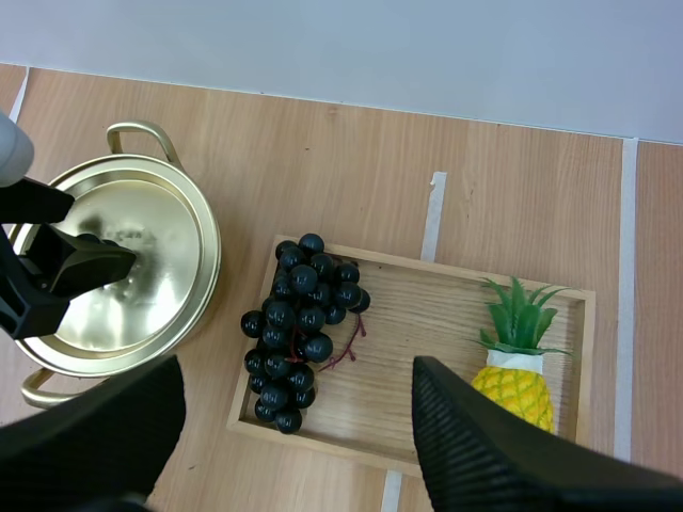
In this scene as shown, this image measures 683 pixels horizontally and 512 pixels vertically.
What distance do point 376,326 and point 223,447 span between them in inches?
6.33

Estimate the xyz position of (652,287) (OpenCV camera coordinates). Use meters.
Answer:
(0.257, 0.023, 0.342)

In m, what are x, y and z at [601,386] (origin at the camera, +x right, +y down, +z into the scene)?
(0.205, 0.101, 0.326)

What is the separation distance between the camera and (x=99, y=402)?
3.18 inches

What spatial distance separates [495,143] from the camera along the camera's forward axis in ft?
1.27

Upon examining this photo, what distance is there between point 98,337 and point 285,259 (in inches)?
5.77

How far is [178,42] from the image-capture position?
14.61 inches

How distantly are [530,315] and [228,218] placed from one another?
0.27m

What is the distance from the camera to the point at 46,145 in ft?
1.41

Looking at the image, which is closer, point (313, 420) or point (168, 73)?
point (313, 420)

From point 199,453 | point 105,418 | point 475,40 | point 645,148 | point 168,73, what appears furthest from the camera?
point 168,73

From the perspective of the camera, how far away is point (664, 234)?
13.85 inches

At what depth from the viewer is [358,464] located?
32.8cm

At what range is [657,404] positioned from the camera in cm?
31.9

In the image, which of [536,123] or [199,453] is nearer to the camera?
[199,453]

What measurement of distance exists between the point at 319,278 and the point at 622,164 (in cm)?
29.4

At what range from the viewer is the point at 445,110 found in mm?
392
